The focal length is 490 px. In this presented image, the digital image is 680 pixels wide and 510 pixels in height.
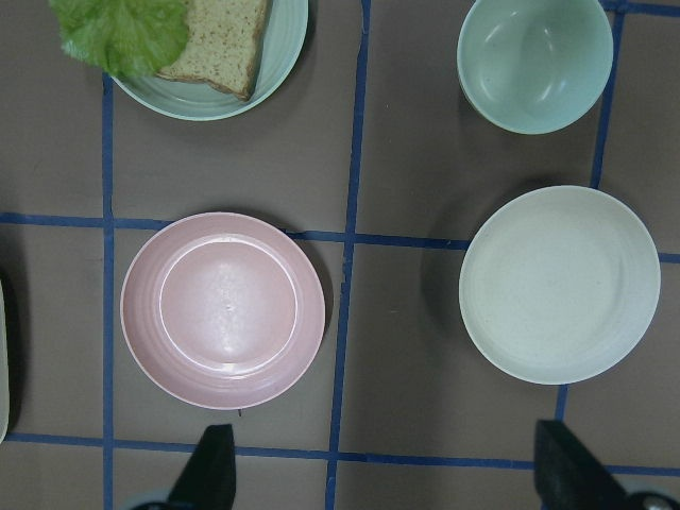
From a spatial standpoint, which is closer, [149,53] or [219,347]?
[149,53]

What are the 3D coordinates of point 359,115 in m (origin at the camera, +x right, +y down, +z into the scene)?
(0.017, -0.139, 0.483)

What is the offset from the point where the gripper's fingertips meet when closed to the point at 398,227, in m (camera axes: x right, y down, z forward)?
(0.045, -0.087, 0.341)

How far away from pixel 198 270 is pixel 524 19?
399 mm

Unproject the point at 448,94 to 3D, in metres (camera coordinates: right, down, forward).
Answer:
(0.104, -0.159, 0.481)

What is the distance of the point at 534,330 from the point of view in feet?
1.685

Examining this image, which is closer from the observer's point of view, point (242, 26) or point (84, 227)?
point (242, 26)

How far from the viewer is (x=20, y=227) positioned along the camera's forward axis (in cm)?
49.5

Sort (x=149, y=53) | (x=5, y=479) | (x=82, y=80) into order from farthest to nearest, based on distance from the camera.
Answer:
(x=5, y=479) → (x=82, y=80) → (x=149, y=53)

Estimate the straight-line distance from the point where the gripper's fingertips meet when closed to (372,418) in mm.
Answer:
393

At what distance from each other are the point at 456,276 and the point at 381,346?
4.22 inches

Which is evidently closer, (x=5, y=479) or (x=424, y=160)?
(x=424, y=160)

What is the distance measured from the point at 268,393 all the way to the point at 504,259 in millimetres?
278

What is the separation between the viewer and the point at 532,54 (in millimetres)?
471

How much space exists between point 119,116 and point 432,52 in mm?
310

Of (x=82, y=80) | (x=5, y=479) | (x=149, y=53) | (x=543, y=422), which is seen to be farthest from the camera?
(x=5, y=479)

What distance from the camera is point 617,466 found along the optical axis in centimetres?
54.8

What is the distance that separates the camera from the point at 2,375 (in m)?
0.499

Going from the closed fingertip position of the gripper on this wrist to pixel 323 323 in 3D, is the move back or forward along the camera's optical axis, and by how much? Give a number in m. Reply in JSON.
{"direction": "forward", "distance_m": 0.343}

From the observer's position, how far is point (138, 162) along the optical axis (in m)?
0.487

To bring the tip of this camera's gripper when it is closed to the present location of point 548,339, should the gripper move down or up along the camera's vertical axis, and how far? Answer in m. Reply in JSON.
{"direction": "down", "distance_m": 0.029}

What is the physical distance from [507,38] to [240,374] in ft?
1.403

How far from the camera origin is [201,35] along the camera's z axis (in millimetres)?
447

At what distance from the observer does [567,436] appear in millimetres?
134

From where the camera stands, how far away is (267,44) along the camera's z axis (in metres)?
0.463

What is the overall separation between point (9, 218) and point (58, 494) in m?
0.307

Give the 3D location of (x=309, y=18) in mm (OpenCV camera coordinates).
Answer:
(-31, -227, 468)
